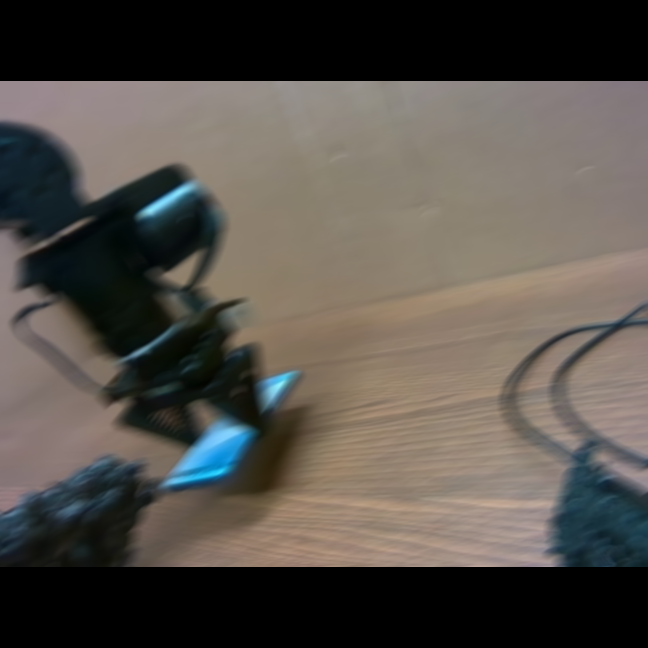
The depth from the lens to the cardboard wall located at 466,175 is 55.0 cm.
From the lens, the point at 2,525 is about 6.5 cm away.
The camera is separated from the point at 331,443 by 42.2 cm.
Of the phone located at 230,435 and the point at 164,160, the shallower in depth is the phone located at 230,435.
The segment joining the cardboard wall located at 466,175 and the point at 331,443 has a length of 37.5 cm.
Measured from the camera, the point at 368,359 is 53.4 cm away.
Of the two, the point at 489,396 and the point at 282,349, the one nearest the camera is the point at 489,396.
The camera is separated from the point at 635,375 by 33.6 cm.
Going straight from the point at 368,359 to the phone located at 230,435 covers 20.4 cm.
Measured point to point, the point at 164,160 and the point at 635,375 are 71.2 cm apart.
